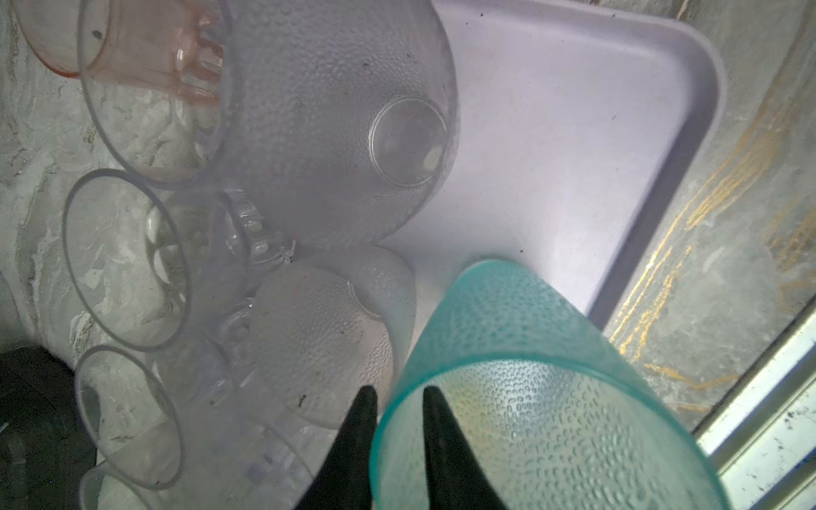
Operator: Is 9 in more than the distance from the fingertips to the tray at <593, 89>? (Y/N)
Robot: Y
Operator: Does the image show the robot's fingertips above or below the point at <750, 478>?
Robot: above
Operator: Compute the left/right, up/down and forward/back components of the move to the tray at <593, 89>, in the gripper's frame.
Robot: right: 3.7 in, up: 3.4 in, forward: 3.7 in
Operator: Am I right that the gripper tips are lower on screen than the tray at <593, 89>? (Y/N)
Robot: Y
